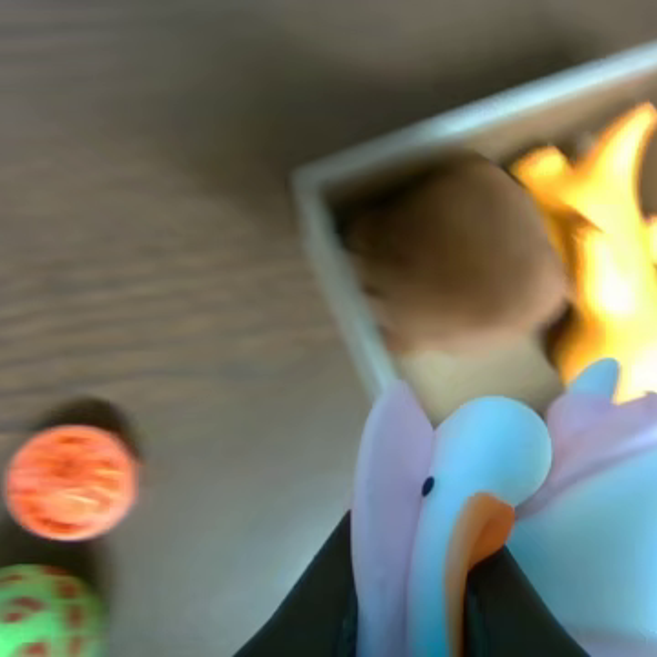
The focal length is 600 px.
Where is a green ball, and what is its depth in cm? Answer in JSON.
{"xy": [10, 612], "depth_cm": 23.3}
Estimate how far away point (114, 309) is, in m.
0.304
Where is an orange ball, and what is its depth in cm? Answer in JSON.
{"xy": [70, 482], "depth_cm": 26.9}
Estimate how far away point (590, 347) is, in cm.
28.7
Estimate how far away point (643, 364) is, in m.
0.278
